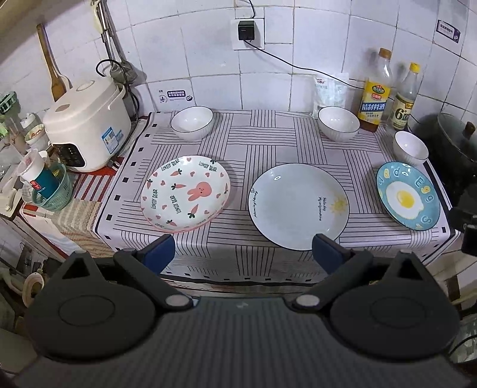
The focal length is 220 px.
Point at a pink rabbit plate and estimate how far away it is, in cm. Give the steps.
Pixel: (185, 193)
Endpoints: (141, 211), (228, 176)
Apparent size = sqrt((228 - 141)**2 + (211 - 176)**2) = 94 px
Physical size ~ 19.9 cm
Depth = focal length * physical size / apparent size = 220 * 19.9 / 94 = 46.6 cm
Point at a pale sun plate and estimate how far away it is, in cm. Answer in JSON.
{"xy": [299, 206], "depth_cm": 43.6}
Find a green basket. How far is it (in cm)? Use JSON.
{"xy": [61, 198], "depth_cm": 47.1}
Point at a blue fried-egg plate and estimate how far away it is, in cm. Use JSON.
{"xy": [407, 195], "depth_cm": 43.5}
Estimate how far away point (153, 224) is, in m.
0.41
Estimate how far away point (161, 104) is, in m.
0.69
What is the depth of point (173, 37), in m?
0.50
